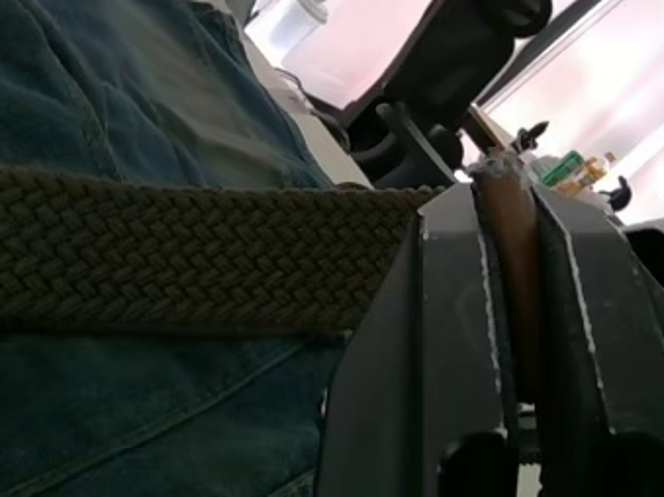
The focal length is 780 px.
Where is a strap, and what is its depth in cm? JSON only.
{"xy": [67, 243], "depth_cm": 19.3}
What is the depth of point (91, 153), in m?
0.32
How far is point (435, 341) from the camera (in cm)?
6.6
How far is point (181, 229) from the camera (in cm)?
20.0
